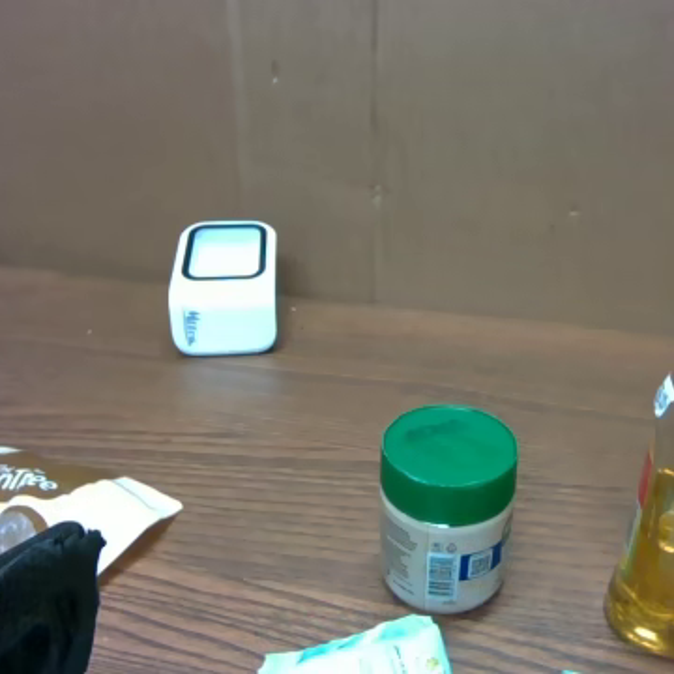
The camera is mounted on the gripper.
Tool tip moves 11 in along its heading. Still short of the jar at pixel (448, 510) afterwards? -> no
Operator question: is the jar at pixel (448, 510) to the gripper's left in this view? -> no
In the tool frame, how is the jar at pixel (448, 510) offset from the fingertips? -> right by 0.5 in, then down by 4.3 in, then forward by 5.5 in
